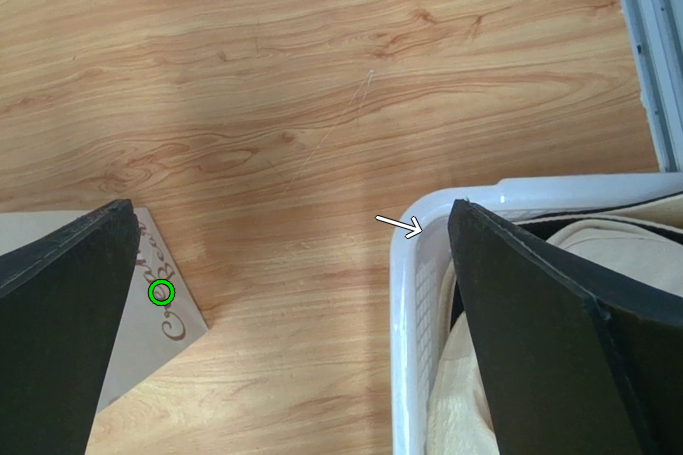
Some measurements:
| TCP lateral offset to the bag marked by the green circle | 95mm left |
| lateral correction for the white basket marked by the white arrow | 72mm right |
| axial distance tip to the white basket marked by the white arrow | 79mm |
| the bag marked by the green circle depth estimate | 386mm |
